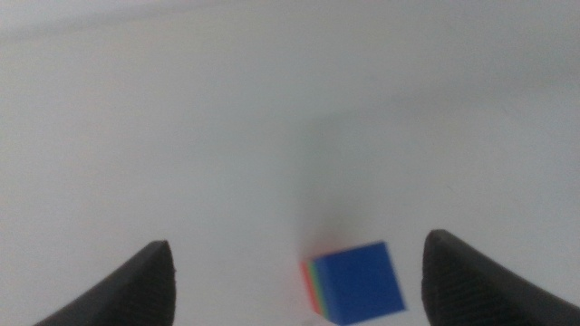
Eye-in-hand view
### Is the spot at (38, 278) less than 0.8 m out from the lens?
Yes

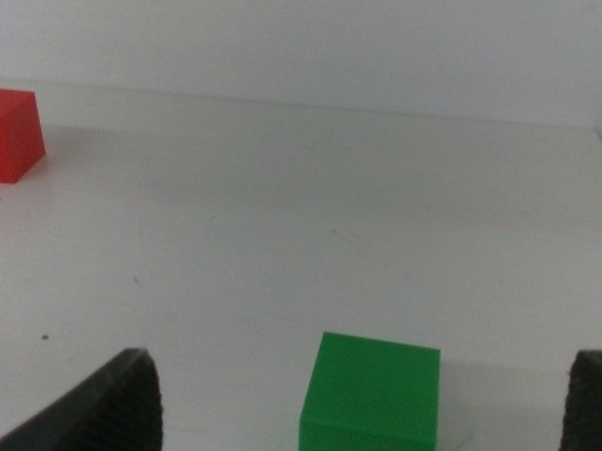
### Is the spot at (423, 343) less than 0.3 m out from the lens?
No

